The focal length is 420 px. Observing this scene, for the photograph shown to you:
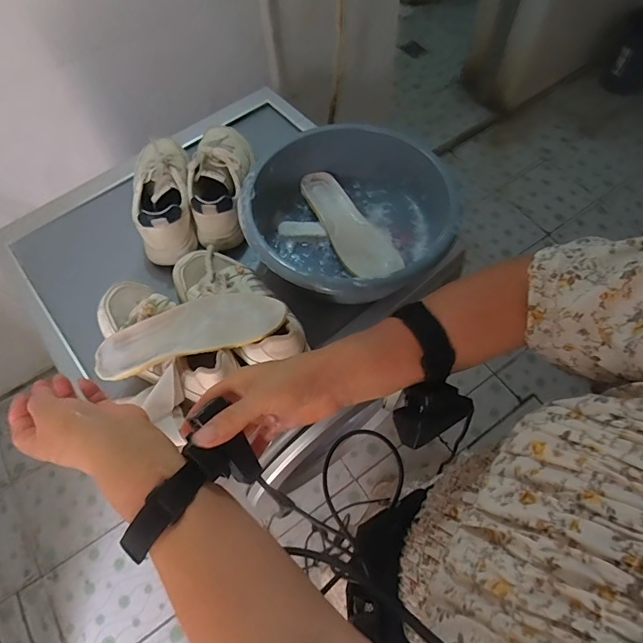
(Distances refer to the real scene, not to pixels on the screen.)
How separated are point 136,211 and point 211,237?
0.378 ft

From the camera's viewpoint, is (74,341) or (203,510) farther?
(74,341)

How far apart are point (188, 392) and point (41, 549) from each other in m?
1.16

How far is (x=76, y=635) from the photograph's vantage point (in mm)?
1140

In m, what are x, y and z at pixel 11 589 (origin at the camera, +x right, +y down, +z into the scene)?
(-0.884, 0.764, 1.197)

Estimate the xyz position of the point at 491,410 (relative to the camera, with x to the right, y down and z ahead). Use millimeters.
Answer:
(571, 299, 1412)

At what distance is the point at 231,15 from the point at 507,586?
1242mm

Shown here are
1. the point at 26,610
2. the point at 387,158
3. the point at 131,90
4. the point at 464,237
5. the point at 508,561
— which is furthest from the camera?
the point at 464,237

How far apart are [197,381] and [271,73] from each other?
3.432ft

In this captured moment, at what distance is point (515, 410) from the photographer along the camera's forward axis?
55.52 inches

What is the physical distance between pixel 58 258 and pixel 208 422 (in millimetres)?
507

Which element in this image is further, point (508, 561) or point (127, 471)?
point (127, 471)

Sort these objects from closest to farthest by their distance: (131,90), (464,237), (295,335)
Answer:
(295,335), (131,90), (464,237)

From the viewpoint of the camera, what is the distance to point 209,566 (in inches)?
11.09

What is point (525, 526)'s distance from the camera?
0.26 metres

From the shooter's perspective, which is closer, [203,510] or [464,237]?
[203,510]

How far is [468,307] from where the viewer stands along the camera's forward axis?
36.7 centimetres

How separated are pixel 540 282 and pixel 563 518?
0.574ft

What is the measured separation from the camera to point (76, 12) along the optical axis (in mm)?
861

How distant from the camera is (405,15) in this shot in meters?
2.29

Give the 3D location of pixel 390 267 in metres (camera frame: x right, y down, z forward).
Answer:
(0.103, -0.080, 0.626)

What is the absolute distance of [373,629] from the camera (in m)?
0.41

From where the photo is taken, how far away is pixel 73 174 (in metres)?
1.06
